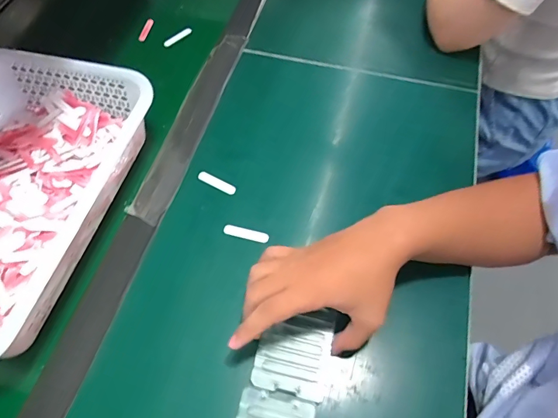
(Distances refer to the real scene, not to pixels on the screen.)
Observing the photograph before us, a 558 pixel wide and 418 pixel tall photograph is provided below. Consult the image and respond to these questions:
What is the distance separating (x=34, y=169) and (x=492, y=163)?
0.814 meters

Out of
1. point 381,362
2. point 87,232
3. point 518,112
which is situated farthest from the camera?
point 518,112

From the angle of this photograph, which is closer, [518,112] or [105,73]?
[105,73]

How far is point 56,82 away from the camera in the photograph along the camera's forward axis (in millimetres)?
522

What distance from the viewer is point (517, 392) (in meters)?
0.391

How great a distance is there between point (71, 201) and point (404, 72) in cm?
48.0

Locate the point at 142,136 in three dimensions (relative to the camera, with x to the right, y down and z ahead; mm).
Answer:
(-174, -92, 514)

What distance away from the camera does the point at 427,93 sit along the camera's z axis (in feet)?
1.947

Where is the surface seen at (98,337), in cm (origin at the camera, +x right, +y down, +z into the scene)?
(-19.3, 13.8, 43.1)

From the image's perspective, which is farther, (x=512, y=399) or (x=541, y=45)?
(x=541, y=45)

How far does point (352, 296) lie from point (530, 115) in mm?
626

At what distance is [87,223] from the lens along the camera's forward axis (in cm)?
43.6

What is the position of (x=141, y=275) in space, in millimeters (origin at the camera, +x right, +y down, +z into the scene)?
(-151, 73, 443)

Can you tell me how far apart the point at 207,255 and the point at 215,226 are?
34mm

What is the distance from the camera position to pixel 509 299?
0.737 metres

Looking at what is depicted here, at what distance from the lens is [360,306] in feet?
1.148

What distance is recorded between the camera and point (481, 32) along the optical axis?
0.590 m

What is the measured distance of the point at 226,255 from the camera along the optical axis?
0.459 metres

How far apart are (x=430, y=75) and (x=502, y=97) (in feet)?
0.755

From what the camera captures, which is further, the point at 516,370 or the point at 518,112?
the point at 518,112

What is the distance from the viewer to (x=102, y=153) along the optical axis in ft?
1.579

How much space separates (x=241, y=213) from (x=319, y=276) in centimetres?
15.3

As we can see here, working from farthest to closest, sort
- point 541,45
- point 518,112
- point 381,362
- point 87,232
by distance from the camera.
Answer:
point 518,112, point 541,45, point 87,232, point 381,362
